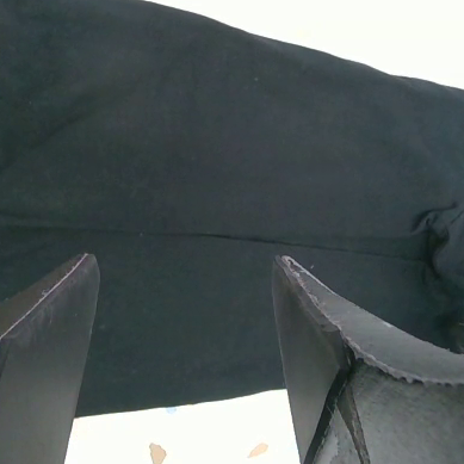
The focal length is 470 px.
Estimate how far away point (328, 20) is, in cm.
32.4
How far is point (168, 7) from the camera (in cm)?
26.4
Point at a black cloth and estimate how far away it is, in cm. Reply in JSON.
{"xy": [47, 122], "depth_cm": 24.0}
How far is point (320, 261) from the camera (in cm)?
34.4
